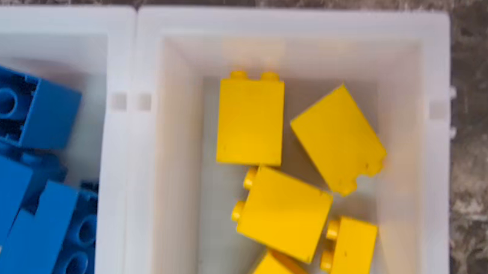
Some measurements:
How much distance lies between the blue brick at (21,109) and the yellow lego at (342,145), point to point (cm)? around 15.6 centimetres
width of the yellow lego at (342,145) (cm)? around 3.2 centimetres
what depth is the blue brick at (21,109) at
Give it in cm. around 19.7 centimetres
